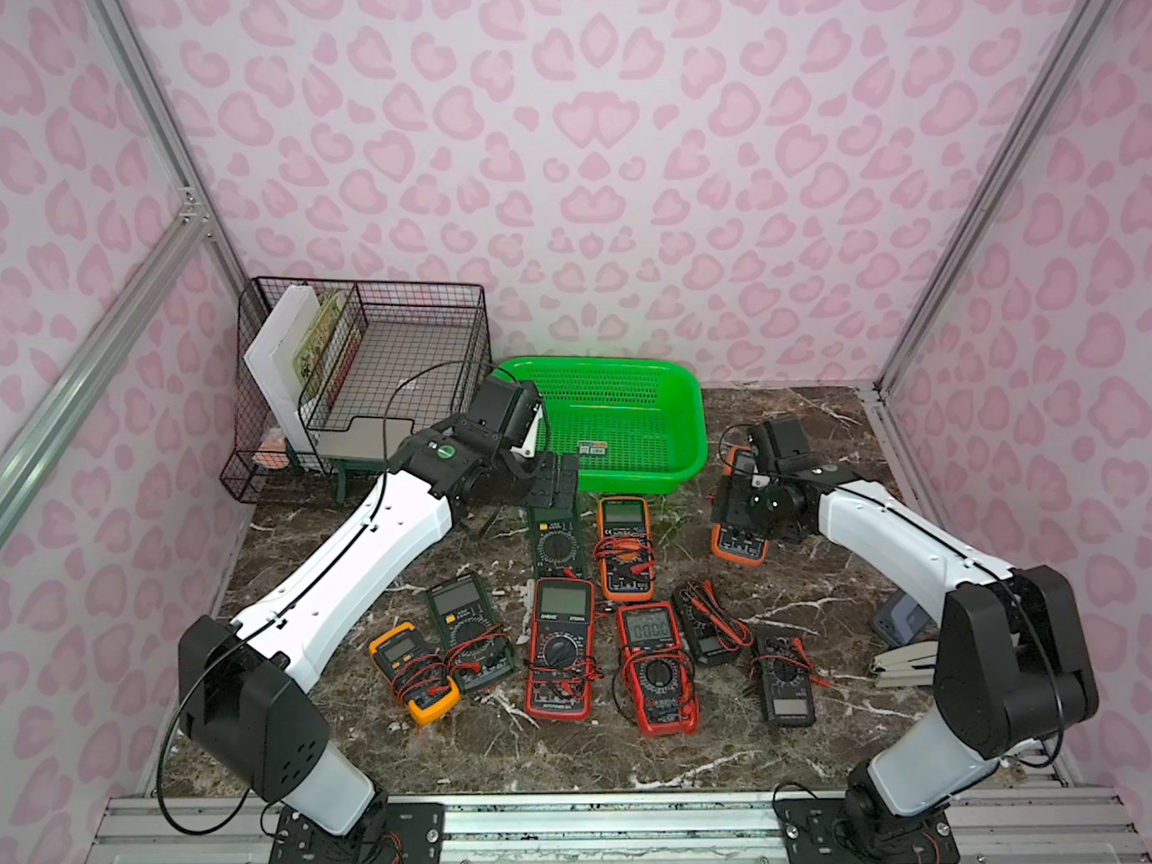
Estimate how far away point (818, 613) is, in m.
0.934
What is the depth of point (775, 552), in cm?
100.2
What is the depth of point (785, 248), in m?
1.042
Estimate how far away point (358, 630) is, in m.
0.923
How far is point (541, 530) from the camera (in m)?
0.999
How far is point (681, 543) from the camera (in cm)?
101.1
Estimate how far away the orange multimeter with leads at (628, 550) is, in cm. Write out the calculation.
Edges: (628, 497), (628, 603)
Actual span ≈ 17.2 cm
Apparent span = 603 − 497 = 106 px
Focal length ≈ 620 px
Distance from the camera = focal length × actual span ÷ apparent span = 620 × 17.2 ÷ 106 = 100.6 cm
